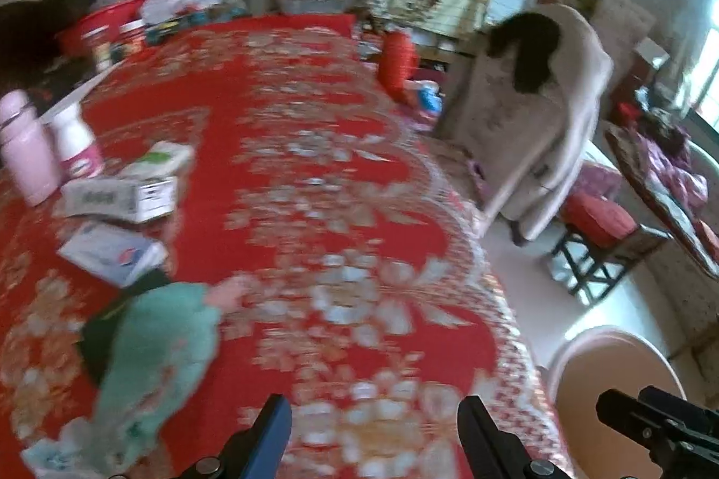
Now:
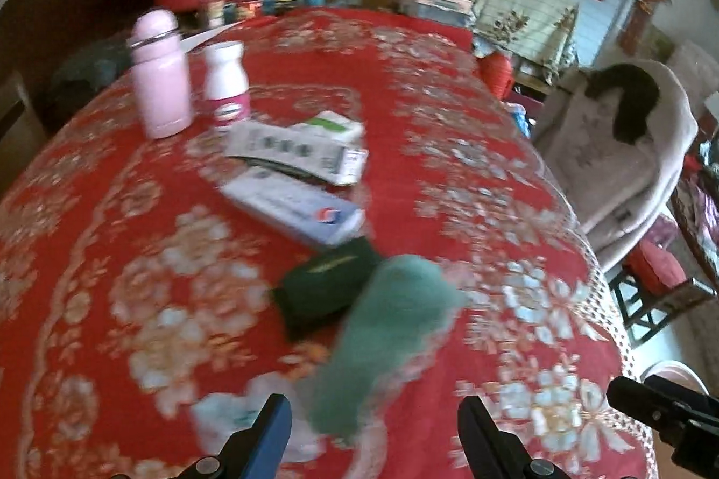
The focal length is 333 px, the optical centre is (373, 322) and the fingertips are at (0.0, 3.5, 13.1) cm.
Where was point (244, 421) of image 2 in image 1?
[49, 462]
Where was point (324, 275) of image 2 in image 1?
[108, 321]
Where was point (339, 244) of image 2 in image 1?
[131, 284]
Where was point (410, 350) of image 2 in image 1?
[138, 390]
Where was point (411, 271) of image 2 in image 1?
[140, 308]
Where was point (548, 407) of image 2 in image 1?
[365, 426]
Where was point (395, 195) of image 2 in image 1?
[208, 213]
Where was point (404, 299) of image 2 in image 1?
[134, 338]
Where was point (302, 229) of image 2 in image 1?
[107, 276]
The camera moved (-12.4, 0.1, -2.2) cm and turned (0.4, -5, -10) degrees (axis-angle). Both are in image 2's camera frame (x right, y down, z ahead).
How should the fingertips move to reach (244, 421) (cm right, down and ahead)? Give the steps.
In image 1: (49, 462)
Lens distortion: too large to triangulate
Depth by eye: about 14.1 cm
Right of the camera: about -6.0 cm
Down from the camera: about 4.6 cm
Offset = (right, down, depth) - fingertips = (-6.0, 4.6, 14.1) - (0.0, 3.5, 13.1) = (-6.0, 1.1, 1.0) cm
Would closing now pinch that exact spot? no
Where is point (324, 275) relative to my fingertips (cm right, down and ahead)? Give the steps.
In image 1: (108, 321)
Lens distortion: too large to triangulate
Depth by eye: about 20.7 cm
Right of the camera = (x - centre x) * depth / focal length = (324 - 373) * 20.7 / 333 = -3.0 cm
Down from the camera = (y - centre y) * depth / focal length = (275 - 322) * 20.7 / 333 = -2.9 cm
Offset = (right, down, depth) - fingertips = (-3.0, -2.9, 20.7) - (0.0, 3.5, 13.1) = (-3.0, -6.4, 7.6) cm
Would closing now pinch that exact spot? no
